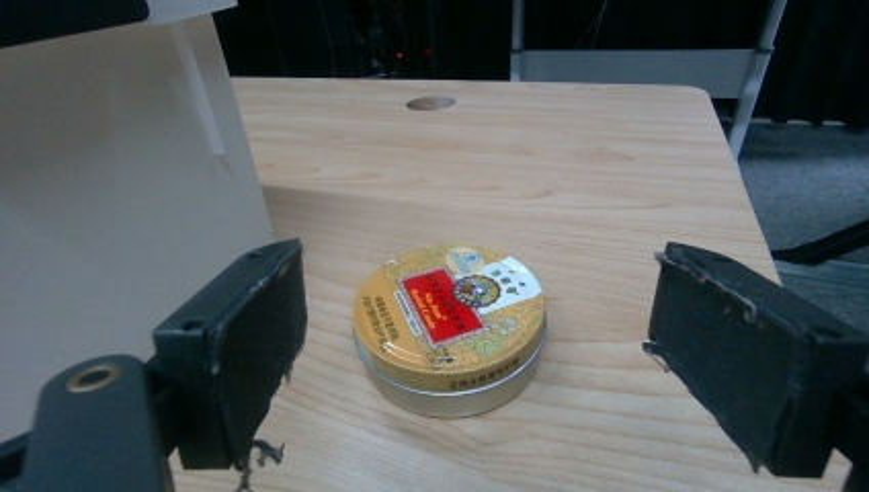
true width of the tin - 7 cm
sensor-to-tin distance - 15 cm
